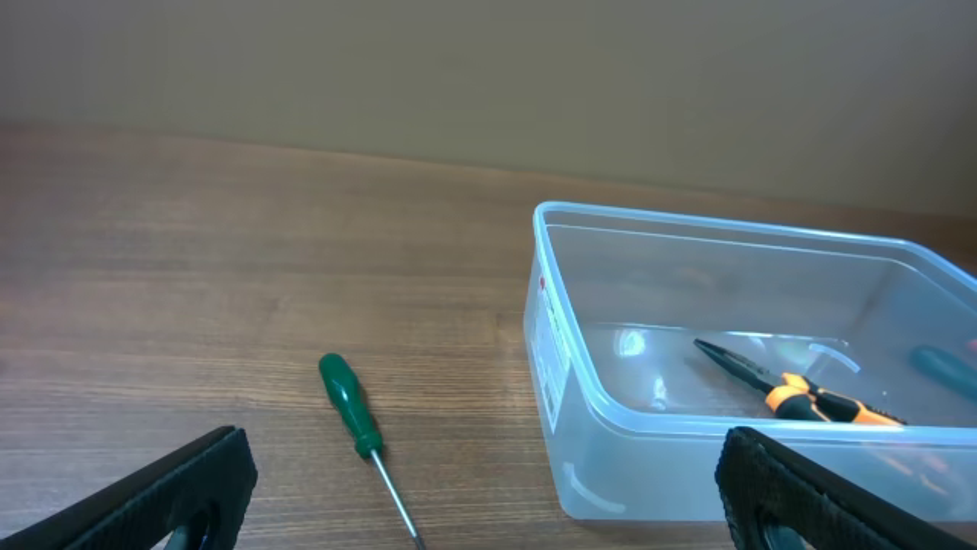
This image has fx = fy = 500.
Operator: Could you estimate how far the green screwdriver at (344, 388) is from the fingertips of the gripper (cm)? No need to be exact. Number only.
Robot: 21
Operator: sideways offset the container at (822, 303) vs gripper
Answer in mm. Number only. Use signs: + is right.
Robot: +271
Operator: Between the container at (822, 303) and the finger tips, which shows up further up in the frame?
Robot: the container at (822, 303)
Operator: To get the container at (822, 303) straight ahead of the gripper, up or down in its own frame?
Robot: down
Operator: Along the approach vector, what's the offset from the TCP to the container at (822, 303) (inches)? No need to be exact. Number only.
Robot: 11
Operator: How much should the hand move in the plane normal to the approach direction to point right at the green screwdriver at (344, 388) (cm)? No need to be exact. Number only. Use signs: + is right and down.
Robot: (-8, +11)
